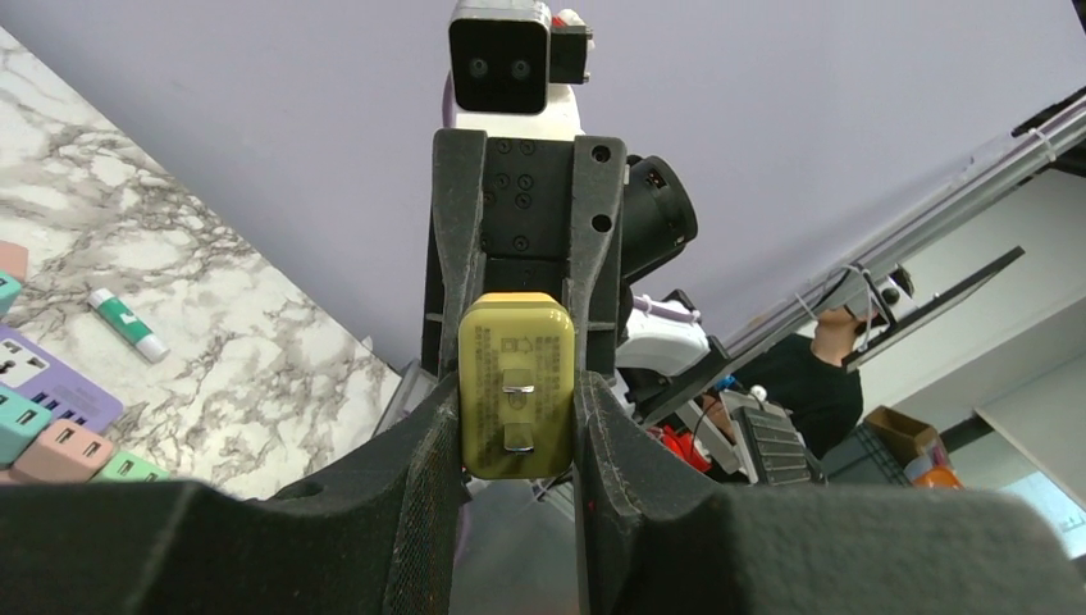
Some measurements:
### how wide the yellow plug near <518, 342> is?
26 mm wide.

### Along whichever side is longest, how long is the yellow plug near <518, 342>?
It comes to about 44 mm.

